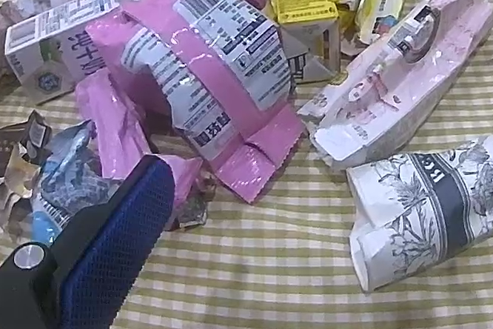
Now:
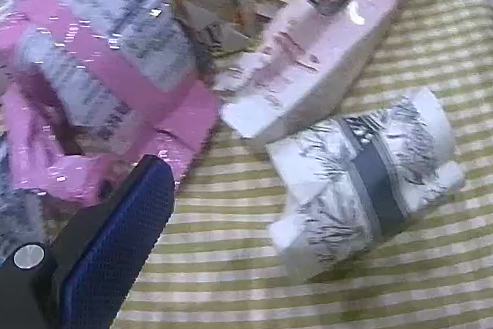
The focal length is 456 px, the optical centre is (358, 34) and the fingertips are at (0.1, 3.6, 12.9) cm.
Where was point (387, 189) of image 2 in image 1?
[459, 216]
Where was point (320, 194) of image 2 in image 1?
[406, 214]
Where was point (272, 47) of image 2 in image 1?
[364, 84]
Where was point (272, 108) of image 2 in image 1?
[360, 138]
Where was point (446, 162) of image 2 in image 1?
out of view
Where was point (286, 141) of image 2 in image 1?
[366, 168]
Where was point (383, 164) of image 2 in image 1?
[459, 195]
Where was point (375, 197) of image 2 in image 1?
[449, 222]
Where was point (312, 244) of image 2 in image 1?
[394, 256]
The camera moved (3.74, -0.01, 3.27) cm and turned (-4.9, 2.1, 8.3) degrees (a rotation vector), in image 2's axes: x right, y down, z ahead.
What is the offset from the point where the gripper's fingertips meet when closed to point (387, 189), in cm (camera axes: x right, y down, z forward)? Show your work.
Same point in image 1: (459, 216)
Lens distortion: too large to triangulate
Estimated depth ≈ 16.6 cm
Right of the camera ≈ 1.1 cm
Down from the camera ≈ 5.9 cm
Offset = (right, down, depth) − fingertips = (1.1, 5.9, 16.6) − (0.1, 3.6, 12.9) = (1.0, 2.3, 3.7) cm
If I closed now, would that point be between the fingertips? no
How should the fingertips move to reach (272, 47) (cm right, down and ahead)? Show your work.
Same point in image 1: (364, 84)
Lens distortion: small
Without the rotation = (364, 84) rotated by (4.9, -2.1, -8.3) degrees = (352, 45)
Disparity in x = 352 − 272 = 80 px
Pixels from centre = 352 − 358 = -6 px
Depth = (focal length × move right − pixels from centre × move ahead) / disparity = (456 × 3.74 − (-6) × 3.27) / 80 = (1705.44 − (-19.62)) / 80 = 1725.06 / 80 = 21.6 cm
Right of the camera = (x − centre x) × depth / focal length = (272 − 358) × 21.6 / 456 = -4.1 cm
Down from the camera = (y − centre y) × depth / focal length = (47 − 34) × 21.6 / 456 = 0.6 cm
Offset = (right, down, depth) − fingertips = (-4.1, 0.6, 21.6) − (0.1, 3.6, 12.9) = (-4.2, -3.0, 8.7) cm
If I closed now, would that point be between the fingertips? no
